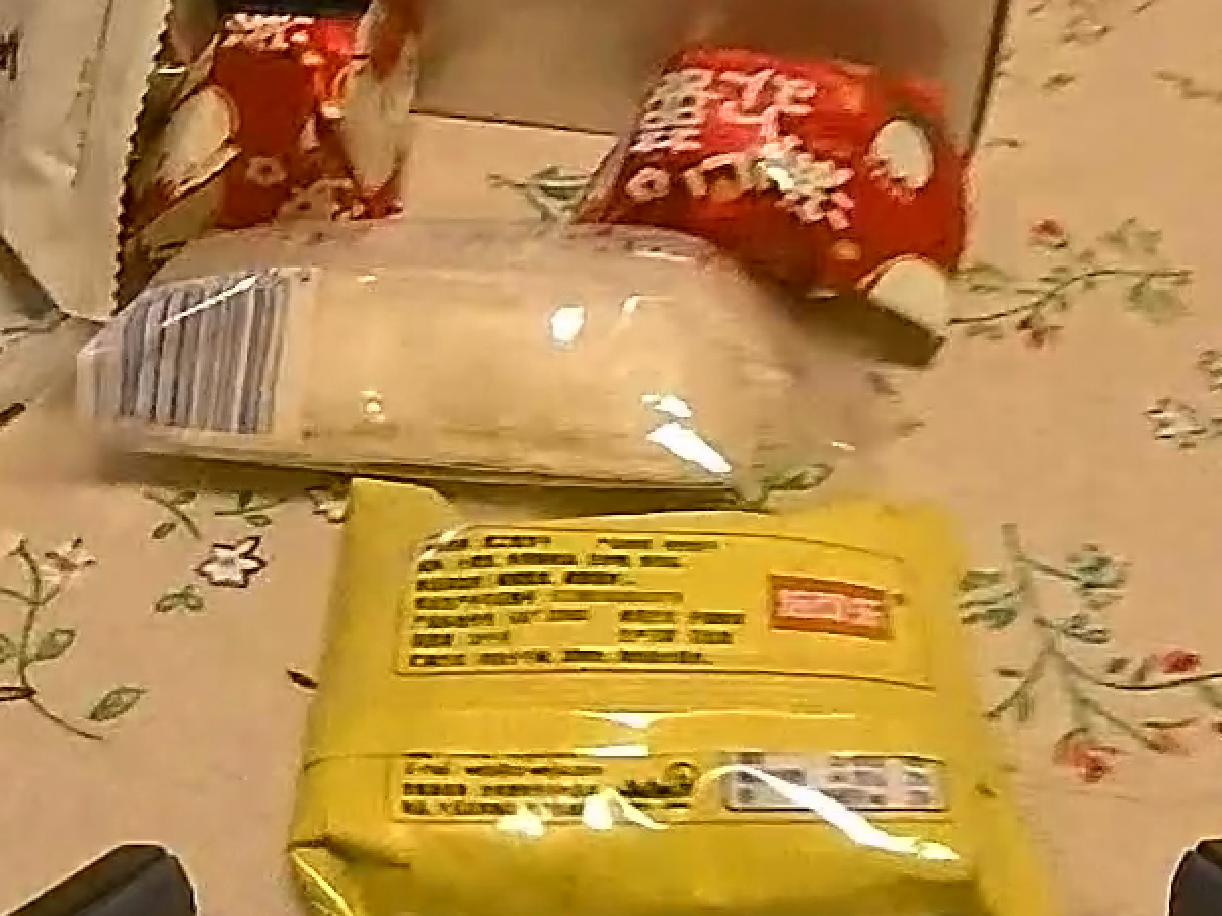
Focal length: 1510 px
Which half, top or bottom, does the white pack near 57,37 occupy after the frame is given a three-quarter turn clockwise?
=> Bottom.
Which way could the red pack near 821,173 slide in the image and risk hitting the yellow snack packet near 574,722, left or right?
=> Left.
Which is horizontally closer to the left edge of the image, the red foil packet near 292,118 or the yellow snack packet near 574,722?
=> The red foil packet.
If a tape measure were stretched from the red pack near 821,173 to the barcode label near 203,347, which way would it unroll in the image, right or left?
=> Left.
When passing the red foil packet near 292,118 over to the white pack near 57,37, does the object travel leftward in the photo?
=> Yes.
If the photo were read like a map with north at the top, which of the white pack near 57,37 or the yellow snack packet near 574,722 would be further north?
=> The white pack.
